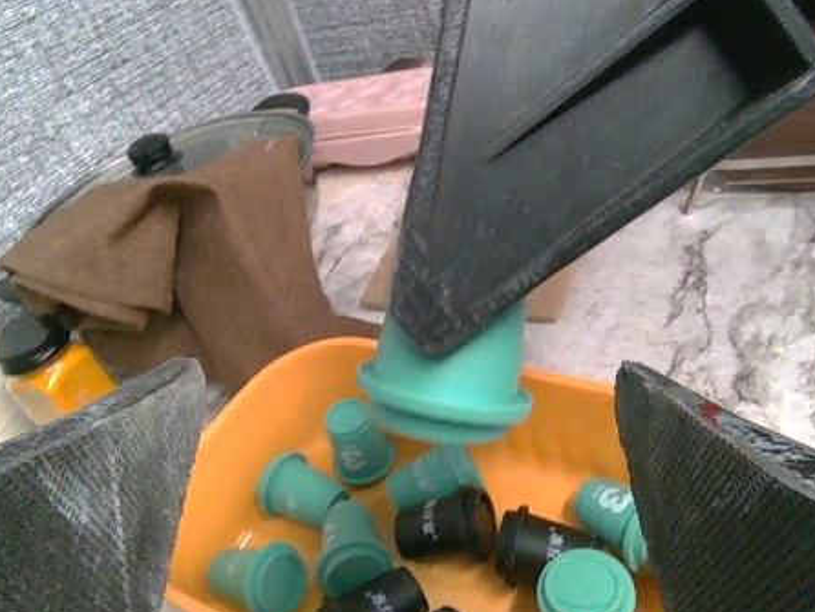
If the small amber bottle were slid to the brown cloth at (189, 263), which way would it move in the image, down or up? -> up
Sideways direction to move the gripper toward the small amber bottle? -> left
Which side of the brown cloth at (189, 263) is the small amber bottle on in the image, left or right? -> left
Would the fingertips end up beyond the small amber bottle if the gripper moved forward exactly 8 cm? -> no
